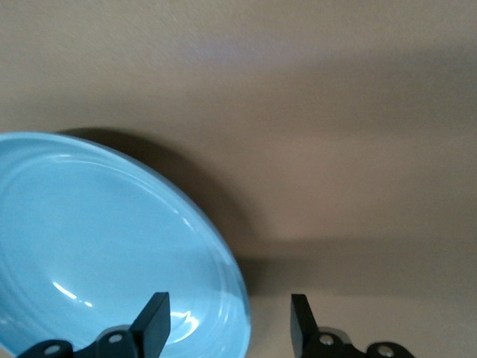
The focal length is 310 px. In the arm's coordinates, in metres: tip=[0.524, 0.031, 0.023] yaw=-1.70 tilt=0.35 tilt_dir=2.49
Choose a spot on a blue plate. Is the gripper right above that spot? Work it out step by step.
Blue plate: at (94, 233)
Spot straight below the gripper: (236, 295)
Offset right in the image: about -0.088 m
Offset up in the image: about 0.025 m
Image right, in the arm's axes = (cos(yaw), sin(yaw)) = (cos(-1.70), sin(-1.70)) = (-0.129, -0.992)
Image up, in the arm's axes = (-sin(yaw), cos(yaw)) = (0.992, -0.129)
Move = offset right * image right + offset up * image up = -0.088 * (-0.129, -0.992) + 0.025 * (0.992, -0.129) = (0.036, 0.084) m
Goal = tip + move = (0.524, 0.031) + (0.036, 0.084) = (0.560, 0.115) m
Distance to move = sqrt(0.036^2 + 0.084^2) = 0.091 m
Lined up (within 0.02 m)? 0.091 >= 0.02, so no
